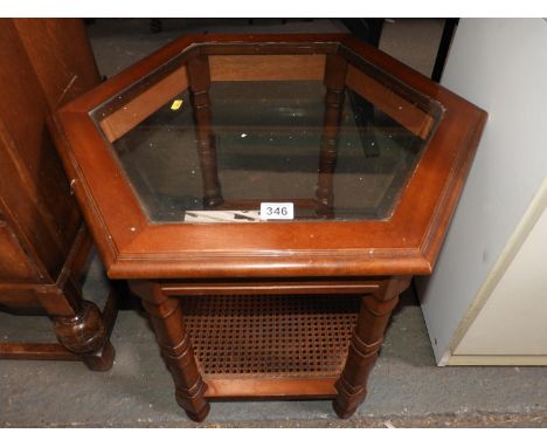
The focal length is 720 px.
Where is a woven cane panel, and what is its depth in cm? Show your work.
Pixel: (271, 335)
Opposite edges: (192, 335), (351, 335)
Size in pixels = 351 - 192 = 159 px
True size ≈ 24.5 cm
Distance from the camera = focal length * true size / size in pixels = 720 * 24.5 / 159 = 110.9 cm
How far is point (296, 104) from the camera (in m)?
1.049
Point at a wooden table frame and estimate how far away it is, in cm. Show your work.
Pixel: (269, 242)
Opposite edges: (83, 207), (458, 193)
Size in pixels = sqrt((458 - 83)^2 + (207 - 193)^2) = 375 px
True size ≈ 42.0 cm
Distance from the camera = focal length * true size / size in pixels = 720 * 42.0 / 375 = 80.6 cm
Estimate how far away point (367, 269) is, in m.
0.753
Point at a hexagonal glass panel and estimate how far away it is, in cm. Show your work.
Pixel: (267, 135)
Opposite edges: (105, 135), (431, 135)
Size in pixels = 431 - 105 = 326 px
True size ≈ 44.5 cm
Distance from the camera = focal length * true size / size in pixels = 720 * 44.5 / 326 = 98.3 cm
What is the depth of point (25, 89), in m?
0.881
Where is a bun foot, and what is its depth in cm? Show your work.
Pixel: (101, 358)
Opposite edges: (85, 365), (115, 351)
Size in pixels = sqrt((115 - 85)^2 + (365 - 351)^2) = 33 px
True size ≈ 5.0 cm
Distance from the camera = focal length * true size / size in pixels = 720 * 5.0 / 33 = 109.1 cm
